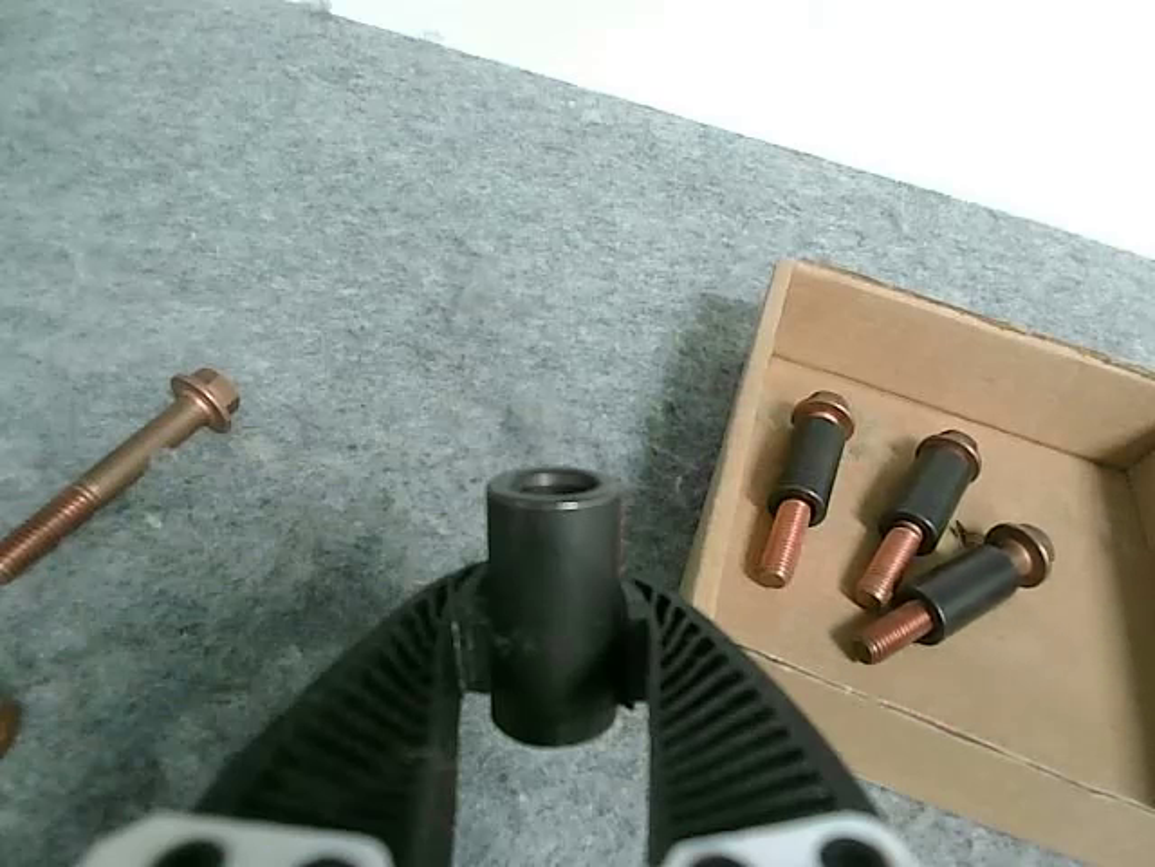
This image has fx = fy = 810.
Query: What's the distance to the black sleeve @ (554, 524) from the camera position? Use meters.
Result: 0.107 m
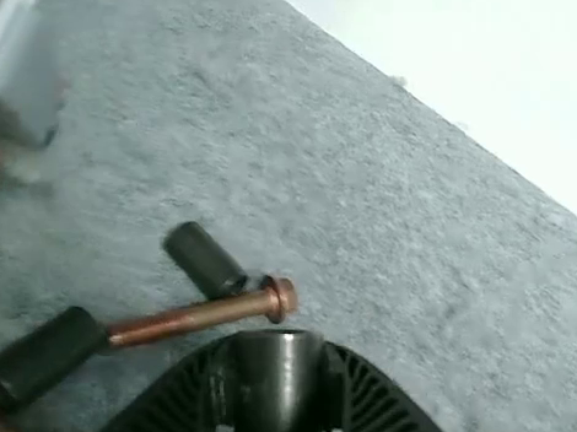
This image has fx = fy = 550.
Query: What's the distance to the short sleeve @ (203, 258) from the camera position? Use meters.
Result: 0.220 m
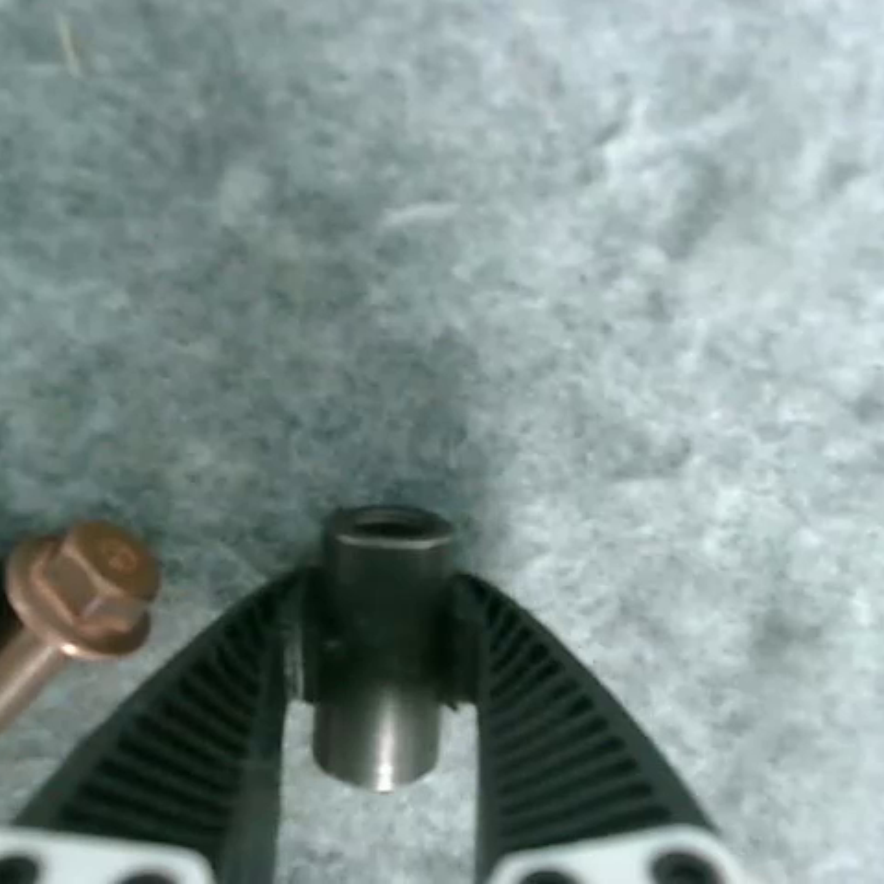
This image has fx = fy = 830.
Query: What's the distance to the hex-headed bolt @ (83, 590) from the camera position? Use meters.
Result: 0.105 m
